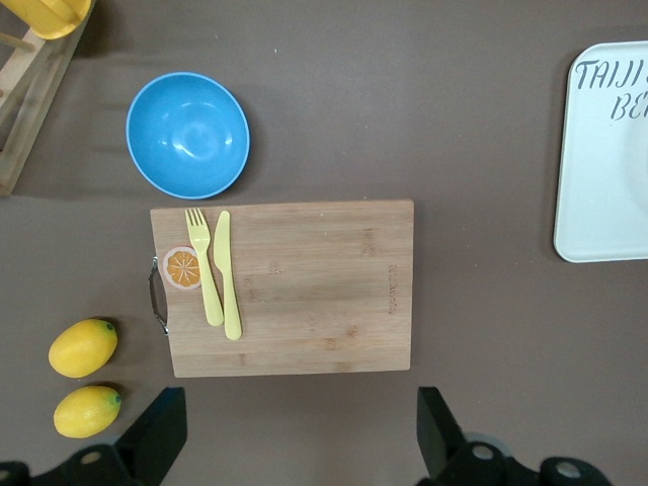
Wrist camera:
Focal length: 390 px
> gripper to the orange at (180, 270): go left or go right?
left
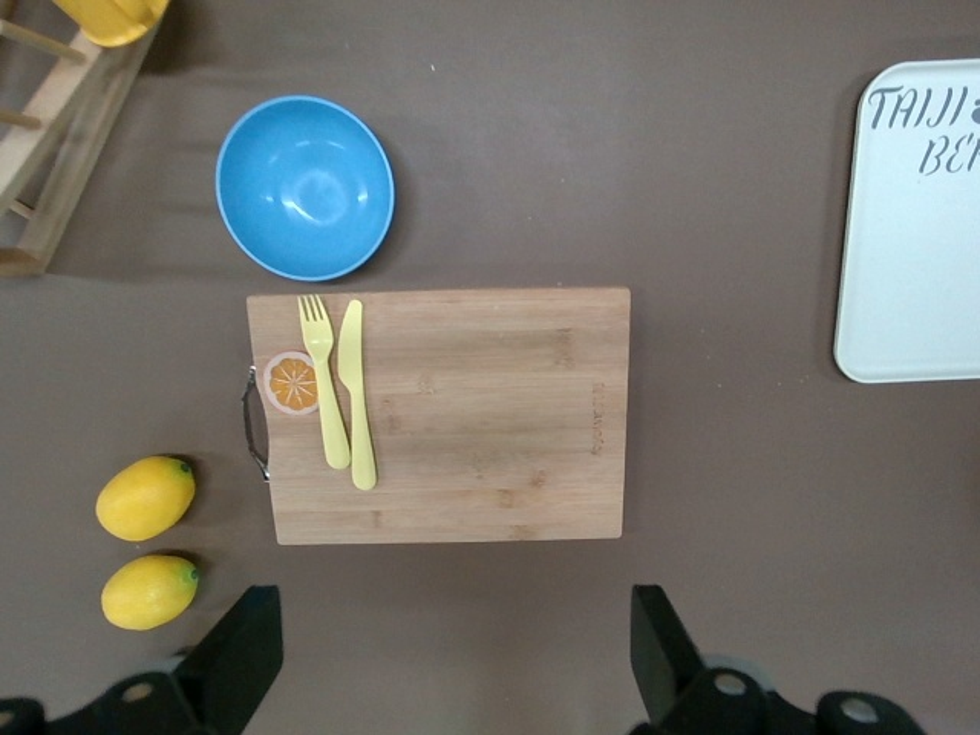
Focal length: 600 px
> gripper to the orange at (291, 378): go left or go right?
left
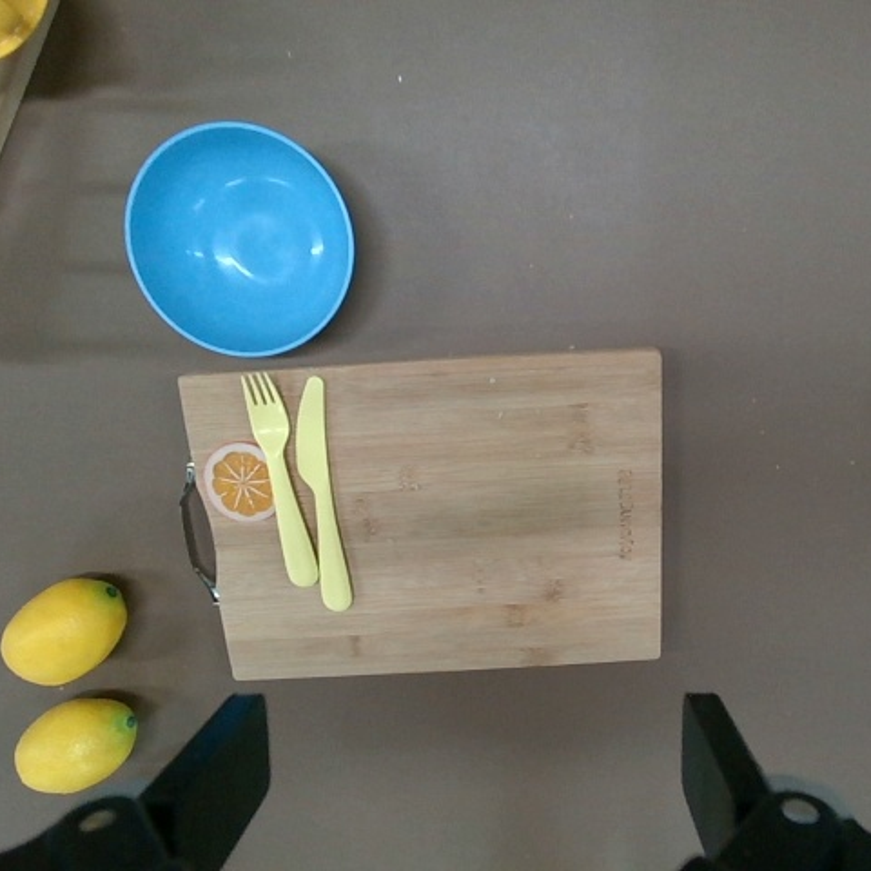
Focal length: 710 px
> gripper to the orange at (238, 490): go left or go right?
left
